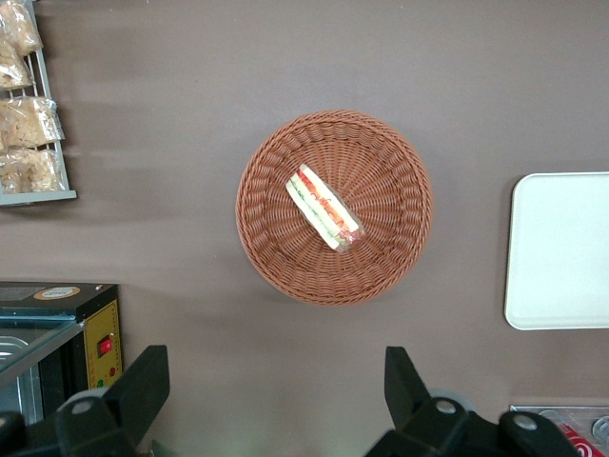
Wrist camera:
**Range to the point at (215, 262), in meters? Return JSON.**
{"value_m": 0.620}

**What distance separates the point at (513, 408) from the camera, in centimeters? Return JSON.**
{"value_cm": 65.8}

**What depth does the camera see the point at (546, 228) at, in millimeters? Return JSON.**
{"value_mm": 605}

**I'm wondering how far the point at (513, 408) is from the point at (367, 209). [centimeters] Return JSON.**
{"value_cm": 45.1}

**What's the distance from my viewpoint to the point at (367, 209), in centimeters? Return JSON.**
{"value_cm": 59.1}

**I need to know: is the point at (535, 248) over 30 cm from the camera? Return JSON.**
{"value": true}

